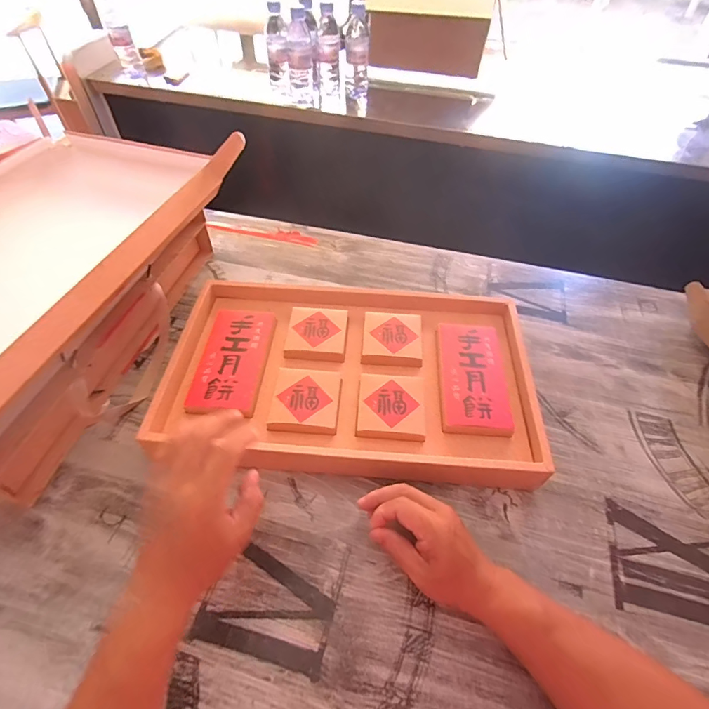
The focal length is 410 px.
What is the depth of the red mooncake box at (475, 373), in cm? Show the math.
Opposite edges: (471, 325), (478, 434)
Physical size ≈ 14.8 cm
Size in the image = √((478 - 471)² + (434 - 325)²) = 109 px
Distance = focal length × physical size / size in the image = 410 × 14.8 / 109 = 55.7 cm
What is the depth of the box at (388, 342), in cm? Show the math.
Opposite edges: (362, 339), (422, 339)
Physical size ≈ 8.7 cm
Size in the image = 422 - 362 = 60 px
Distance = focal length × physical size / size in the image = 410 × 8.7 / 60 = 59.4 cm
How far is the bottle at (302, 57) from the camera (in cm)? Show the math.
Opposite edges: (296, 7), (304, 107)
Physical size ≈ 23.3 cm
Size in the image = √((304 - 296)² + (107 - 7)²) = 100 px
Distance = focal length × physical size / size in the image = 410 × 23.3 / 100 = 95.5 cm
